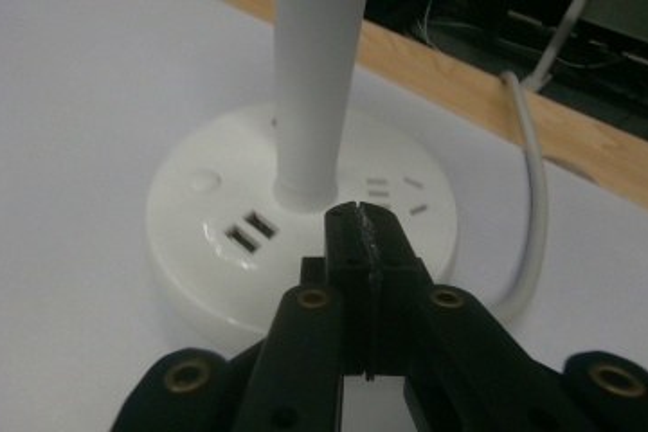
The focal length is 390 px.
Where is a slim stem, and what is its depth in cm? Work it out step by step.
Pixel: (314, 99)
Endpoints: (276, 106), (346, 106)
Size in the image = 346 - 276 = 70 px
Real size ≈ 2.0 cm
Distance from the camera = focal length * real size / size in the image = 390 * 2.0 / 70 = 11.1 cm
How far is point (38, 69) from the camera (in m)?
0.234
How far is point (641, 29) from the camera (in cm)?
134.0
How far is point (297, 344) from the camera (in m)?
0.060
